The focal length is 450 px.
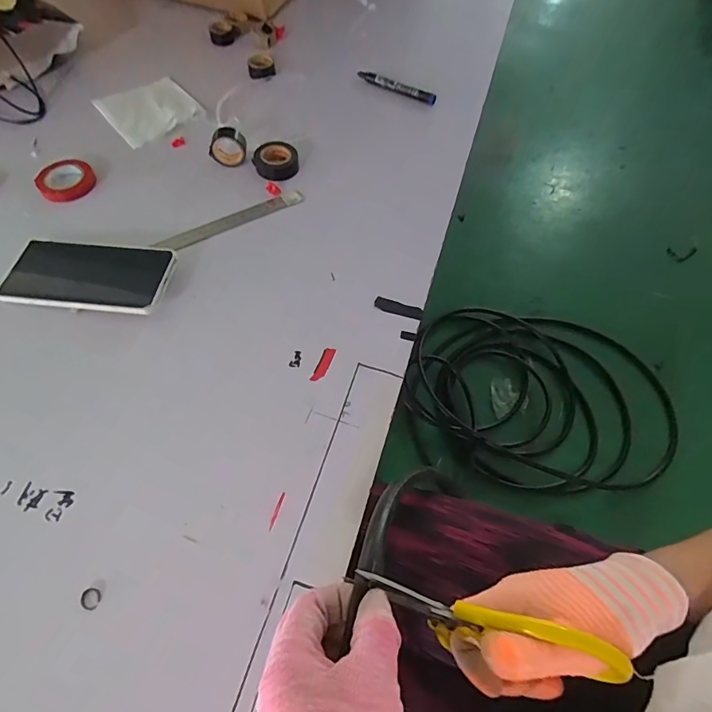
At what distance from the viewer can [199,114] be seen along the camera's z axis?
23.58 inches

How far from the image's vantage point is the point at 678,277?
5.059ft

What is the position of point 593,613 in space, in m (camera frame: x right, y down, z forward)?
(0.138, 0.150, 0.259)

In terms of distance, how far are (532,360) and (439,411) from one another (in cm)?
36.3

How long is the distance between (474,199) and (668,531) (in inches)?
45.73

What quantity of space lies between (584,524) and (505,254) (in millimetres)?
1019

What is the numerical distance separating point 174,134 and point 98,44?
0.271m

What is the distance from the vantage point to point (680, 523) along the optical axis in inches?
40.32

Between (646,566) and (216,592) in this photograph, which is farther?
(216,592)

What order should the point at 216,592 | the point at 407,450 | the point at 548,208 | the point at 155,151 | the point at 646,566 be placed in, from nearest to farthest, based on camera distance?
1. the point at 646,566
2. the point at 216,592
3. the point at 155,151
4. the point at 407,450
5. the point at 548,208

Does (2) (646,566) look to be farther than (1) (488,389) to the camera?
No

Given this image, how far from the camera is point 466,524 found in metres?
0.432

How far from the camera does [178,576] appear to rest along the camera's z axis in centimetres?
49.3

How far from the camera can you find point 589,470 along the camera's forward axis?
1059mm

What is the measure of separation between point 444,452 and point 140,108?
0.916m

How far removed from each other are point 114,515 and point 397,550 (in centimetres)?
33.0

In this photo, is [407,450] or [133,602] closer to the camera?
[133,602]

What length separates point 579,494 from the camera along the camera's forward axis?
1054 mm

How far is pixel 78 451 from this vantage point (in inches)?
20.38

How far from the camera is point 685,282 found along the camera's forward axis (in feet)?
5.076

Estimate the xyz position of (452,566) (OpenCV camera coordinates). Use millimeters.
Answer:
(87, 190, 404)

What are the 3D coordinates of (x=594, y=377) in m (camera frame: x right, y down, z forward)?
(0.685, 0.063, 1.282)

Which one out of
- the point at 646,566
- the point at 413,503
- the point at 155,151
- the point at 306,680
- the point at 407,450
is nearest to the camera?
the point at 306,680
